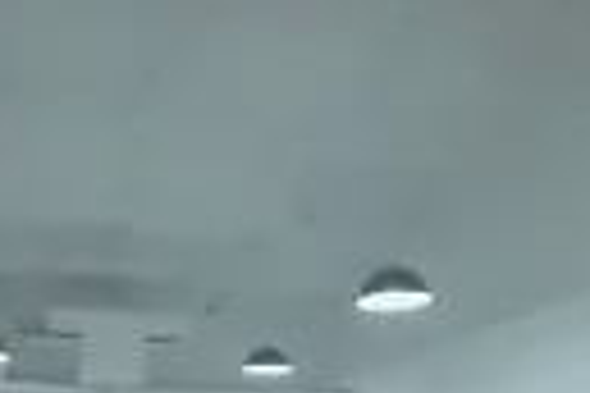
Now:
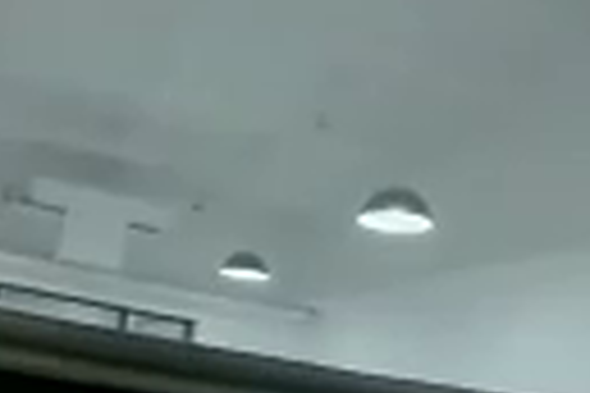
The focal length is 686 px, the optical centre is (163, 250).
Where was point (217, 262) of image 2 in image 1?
[239, 361]
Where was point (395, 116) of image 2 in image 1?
[379, 194]
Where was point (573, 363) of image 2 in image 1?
out of view
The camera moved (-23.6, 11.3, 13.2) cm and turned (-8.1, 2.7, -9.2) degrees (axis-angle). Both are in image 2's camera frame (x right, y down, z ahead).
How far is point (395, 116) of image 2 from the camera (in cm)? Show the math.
In image 1: (379, 194)
Lens distortion: too large to triangulate
Depth by eye ≈ 531.7 cm
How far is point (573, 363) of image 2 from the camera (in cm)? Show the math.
In image 1: out of view, so can't triangulate
Depth by eye ≈ 441.0 cm
